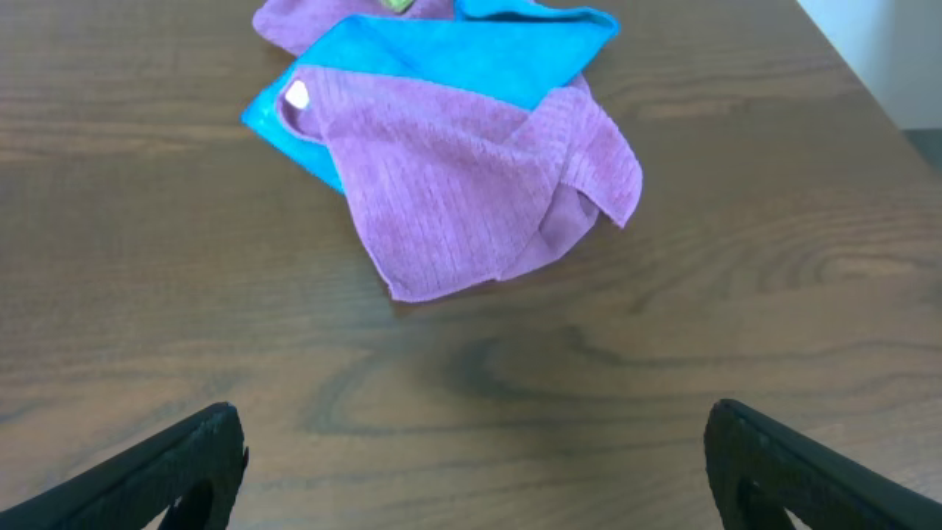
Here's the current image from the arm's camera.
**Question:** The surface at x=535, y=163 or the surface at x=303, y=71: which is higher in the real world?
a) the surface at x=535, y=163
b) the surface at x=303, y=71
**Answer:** a

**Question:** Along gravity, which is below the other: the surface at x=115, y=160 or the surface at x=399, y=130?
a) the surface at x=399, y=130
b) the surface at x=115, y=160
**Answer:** b

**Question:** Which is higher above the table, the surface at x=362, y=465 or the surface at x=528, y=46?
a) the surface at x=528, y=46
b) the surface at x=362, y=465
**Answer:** a

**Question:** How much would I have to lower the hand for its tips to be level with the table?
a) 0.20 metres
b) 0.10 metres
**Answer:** a

